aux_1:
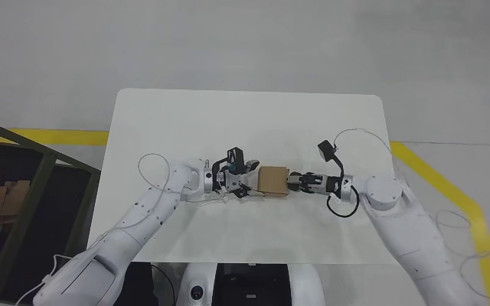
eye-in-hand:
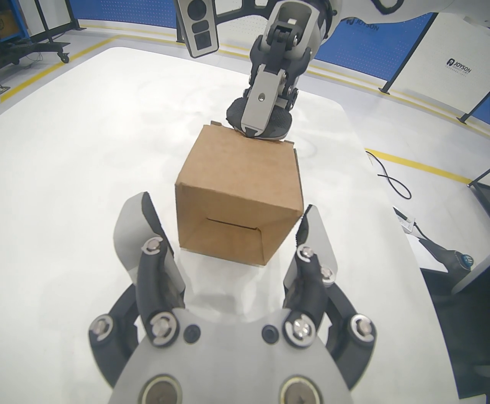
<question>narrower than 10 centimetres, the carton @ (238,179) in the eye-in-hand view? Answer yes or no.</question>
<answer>yes</answer>
